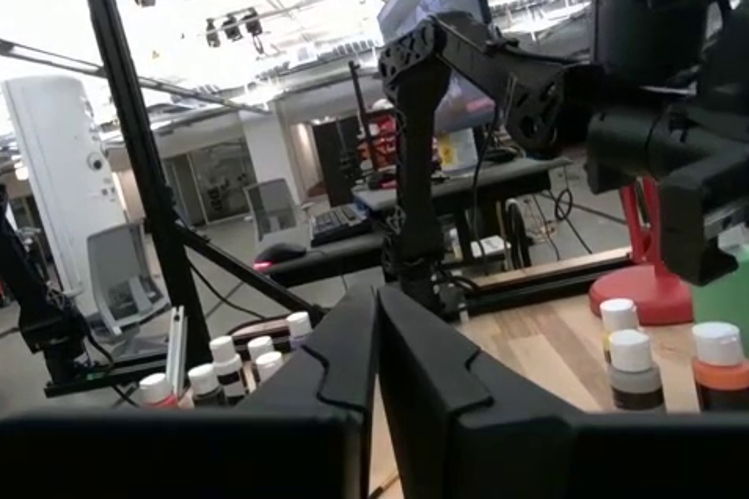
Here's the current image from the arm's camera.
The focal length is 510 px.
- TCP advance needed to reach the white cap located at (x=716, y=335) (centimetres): 20.4
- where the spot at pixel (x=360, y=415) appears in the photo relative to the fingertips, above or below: below
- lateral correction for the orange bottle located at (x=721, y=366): right
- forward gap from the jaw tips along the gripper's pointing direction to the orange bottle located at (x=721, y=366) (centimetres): 19.5
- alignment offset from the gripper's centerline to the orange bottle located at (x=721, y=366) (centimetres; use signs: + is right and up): [25.9, -16.1]
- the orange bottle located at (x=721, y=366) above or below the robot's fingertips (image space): below
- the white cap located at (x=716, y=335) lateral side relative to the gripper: right
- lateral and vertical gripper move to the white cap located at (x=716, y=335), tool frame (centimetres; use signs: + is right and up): [25.7, -14.2]
